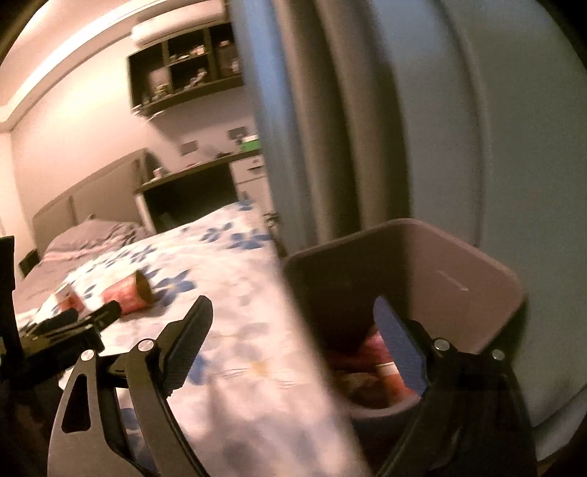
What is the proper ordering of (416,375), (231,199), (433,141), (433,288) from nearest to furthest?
(416,375), (433,141), (433,288), (231,199)

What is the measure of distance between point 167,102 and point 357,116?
5.863ft

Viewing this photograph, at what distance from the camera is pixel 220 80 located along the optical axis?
4.445 feet

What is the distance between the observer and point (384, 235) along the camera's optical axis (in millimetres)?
325

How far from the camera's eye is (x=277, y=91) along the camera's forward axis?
49.4cm

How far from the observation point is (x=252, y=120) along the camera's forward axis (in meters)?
1.78

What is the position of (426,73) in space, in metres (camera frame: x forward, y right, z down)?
(0.181, 0.163, -0.201)

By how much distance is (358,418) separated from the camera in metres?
0.10

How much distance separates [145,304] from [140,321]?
2.9 centimetres

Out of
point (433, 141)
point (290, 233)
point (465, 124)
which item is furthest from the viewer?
point (290, 233)

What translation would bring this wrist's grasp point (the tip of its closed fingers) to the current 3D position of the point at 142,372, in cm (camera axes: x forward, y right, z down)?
(-7.5, -5.2, 0.8)

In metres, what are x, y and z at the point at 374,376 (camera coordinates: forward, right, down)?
(0.254, 0.113, 0.186)

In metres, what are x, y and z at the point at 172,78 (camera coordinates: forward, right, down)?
(1.279, -0.952, -1.291)

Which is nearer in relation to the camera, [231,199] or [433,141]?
[433,141]

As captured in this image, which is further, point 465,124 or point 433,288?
point 433,288

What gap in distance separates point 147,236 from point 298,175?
1266 mm

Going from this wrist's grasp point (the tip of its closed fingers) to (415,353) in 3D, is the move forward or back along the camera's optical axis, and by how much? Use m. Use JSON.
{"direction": "back", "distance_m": 0.062}

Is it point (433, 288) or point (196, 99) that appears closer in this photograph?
point (433, 288)

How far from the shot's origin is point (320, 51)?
270 millimetres

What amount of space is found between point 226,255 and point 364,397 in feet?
1.14

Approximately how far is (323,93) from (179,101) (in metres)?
1.79

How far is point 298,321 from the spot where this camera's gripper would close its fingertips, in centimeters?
7.1

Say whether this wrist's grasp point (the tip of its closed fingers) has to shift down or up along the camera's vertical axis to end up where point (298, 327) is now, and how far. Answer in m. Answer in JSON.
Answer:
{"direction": "down", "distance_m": 0.038}

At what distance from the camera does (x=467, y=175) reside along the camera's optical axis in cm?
19.8

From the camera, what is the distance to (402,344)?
0.256 feet

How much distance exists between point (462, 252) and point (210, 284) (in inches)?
14.72

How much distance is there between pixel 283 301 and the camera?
27.0 cm
